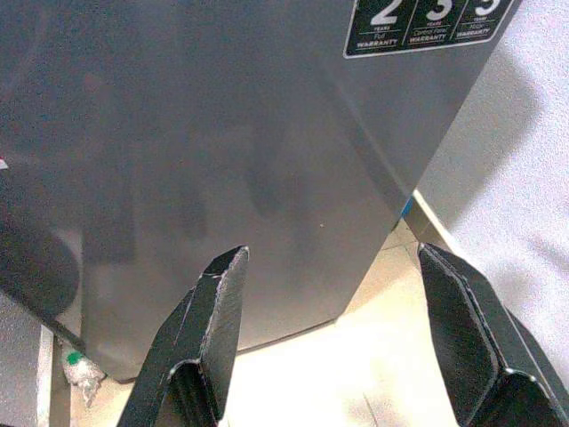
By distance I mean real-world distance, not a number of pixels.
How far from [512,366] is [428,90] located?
0.288 m

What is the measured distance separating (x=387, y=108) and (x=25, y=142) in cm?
27.2

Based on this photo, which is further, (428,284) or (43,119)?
(43,119)

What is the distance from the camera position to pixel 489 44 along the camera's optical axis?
11.46 inches

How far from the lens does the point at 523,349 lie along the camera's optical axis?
69 mm

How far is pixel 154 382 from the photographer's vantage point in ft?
0.215

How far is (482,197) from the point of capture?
77.9 cm

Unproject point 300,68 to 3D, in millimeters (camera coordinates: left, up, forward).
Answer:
(-9, 100, 249)

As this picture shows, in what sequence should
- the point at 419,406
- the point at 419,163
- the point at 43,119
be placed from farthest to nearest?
the point at 419,406
the point at 419,163
the point at 43,119

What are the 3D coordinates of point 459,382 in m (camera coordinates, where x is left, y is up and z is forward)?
(-0.039, -0.038, 0.082)

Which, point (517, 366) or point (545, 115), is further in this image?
point (545, 115)

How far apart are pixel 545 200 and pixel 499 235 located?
13.3 centimetres

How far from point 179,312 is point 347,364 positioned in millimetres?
793

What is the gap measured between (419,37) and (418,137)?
0.117 meters

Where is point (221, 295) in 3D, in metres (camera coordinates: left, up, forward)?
(0.015, -0.020, 0.086)

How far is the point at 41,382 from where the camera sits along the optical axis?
2.185 ft

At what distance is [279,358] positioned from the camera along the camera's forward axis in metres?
0.797

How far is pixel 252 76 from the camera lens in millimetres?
243

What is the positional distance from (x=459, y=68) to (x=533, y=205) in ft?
1.620

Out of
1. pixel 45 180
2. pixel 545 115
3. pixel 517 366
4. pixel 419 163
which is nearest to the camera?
pixel 517 366

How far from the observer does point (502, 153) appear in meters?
0.707

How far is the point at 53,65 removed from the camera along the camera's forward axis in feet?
0.667

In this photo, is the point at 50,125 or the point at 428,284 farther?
the point at 50,125
